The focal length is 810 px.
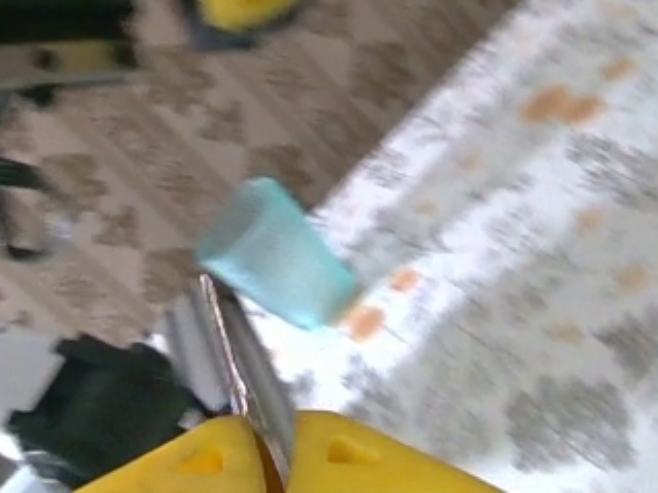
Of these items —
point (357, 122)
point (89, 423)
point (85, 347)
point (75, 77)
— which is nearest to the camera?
point (75, 77)

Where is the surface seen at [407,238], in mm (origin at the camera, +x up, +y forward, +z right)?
(7, 591, 56)

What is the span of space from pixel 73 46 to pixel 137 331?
2.051 ft

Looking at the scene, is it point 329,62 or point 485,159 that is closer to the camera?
point 485,159

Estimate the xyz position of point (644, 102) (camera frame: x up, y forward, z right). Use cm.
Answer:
(9.0, 50.9, 19.5)

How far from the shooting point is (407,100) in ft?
2.601

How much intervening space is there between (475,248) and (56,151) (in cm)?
39.0

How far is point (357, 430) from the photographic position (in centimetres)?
8.9

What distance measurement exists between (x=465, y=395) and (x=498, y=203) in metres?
0.146

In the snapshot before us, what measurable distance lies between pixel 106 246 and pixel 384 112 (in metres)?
0.298

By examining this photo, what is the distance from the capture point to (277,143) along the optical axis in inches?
30.21

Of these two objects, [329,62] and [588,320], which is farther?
[329,62]

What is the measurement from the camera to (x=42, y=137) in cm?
69.6

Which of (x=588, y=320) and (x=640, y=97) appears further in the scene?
(x=640, y=97)

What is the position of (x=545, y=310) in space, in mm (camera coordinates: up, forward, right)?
(-33, 452, 116)

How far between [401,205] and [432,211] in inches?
1.54

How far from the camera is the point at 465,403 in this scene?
17.72 inches

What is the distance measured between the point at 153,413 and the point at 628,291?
25.3 centimetres

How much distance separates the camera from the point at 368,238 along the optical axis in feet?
2.057

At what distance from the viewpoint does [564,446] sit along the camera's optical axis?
1.280 feet

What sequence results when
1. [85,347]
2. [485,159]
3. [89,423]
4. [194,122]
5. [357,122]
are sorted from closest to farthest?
[89,423]
[85,347]
[485,159]
[194,122]
[357,122]

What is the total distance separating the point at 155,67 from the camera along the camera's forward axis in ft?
2.313

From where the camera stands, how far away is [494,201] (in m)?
0.549
